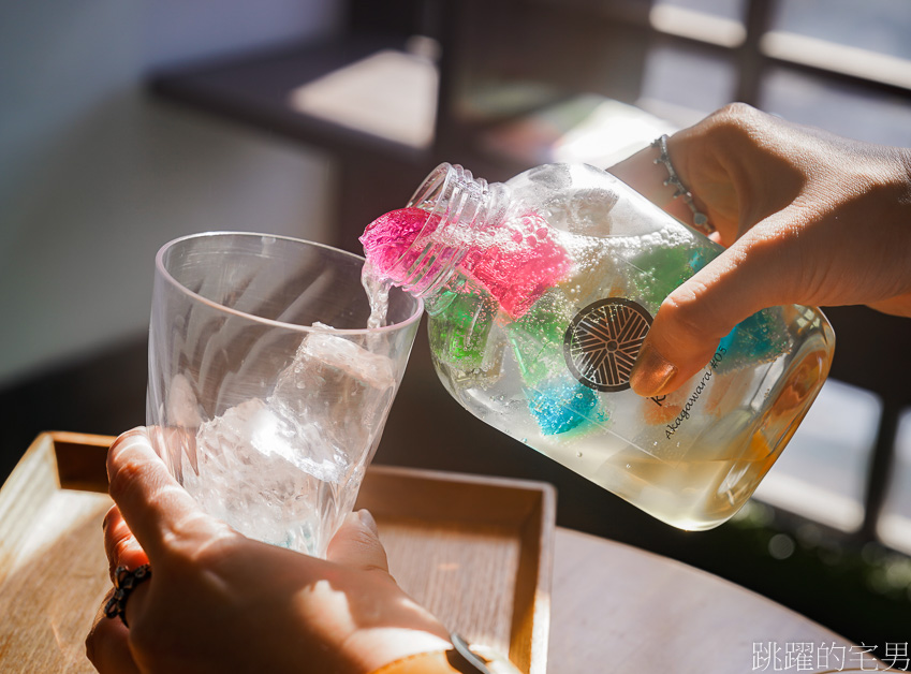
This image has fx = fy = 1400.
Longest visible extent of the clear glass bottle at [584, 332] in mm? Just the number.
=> 143
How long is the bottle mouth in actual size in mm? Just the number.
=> 42
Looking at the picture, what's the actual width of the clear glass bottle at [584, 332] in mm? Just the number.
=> 86
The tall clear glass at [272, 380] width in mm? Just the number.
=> 78
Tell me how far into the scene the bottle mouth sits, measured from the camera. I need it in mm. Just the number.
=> 432
